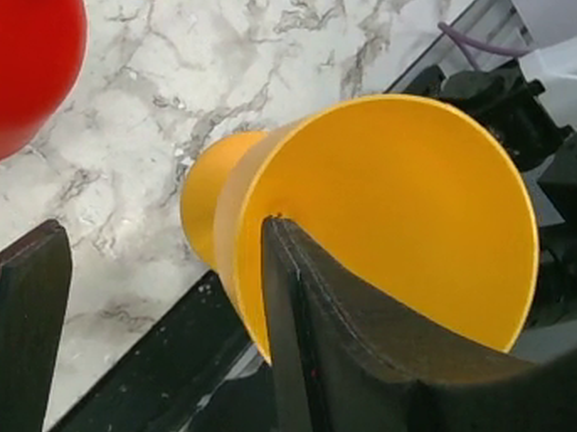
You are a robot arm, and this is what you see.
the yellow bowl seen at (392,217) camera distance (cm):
21.1
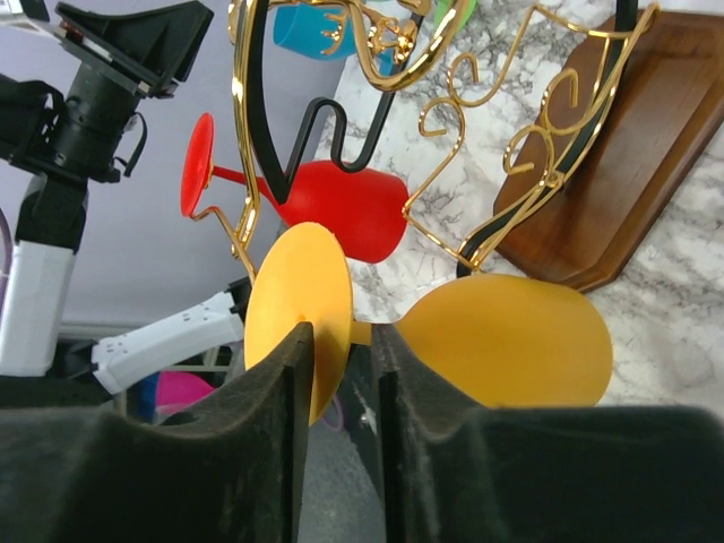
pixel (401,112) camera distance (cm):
59.5
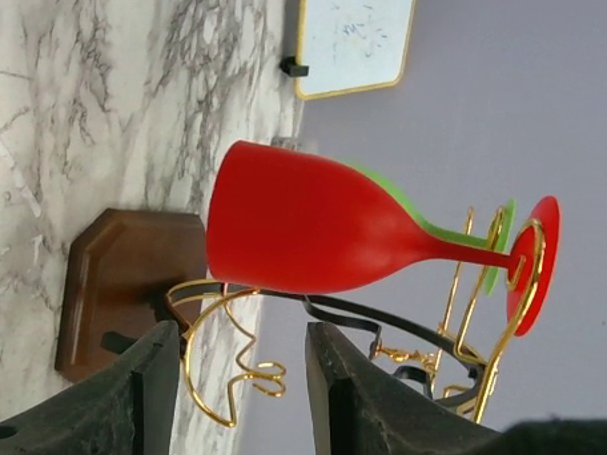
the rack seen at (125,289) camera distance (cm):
38.4
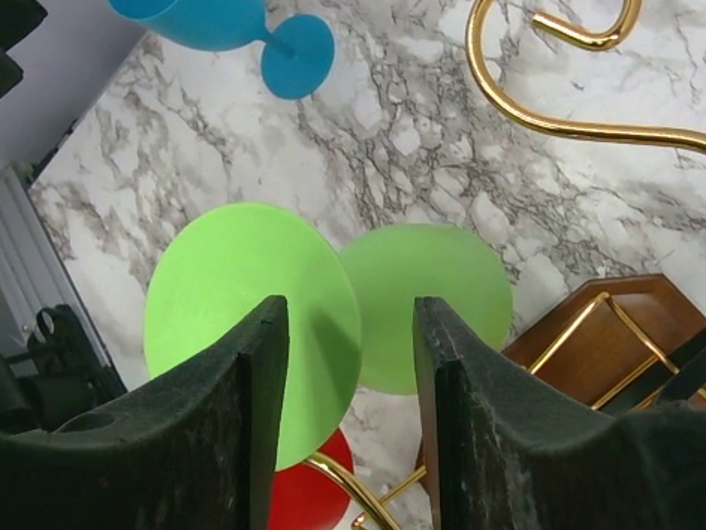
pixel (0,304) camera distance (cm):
67.7
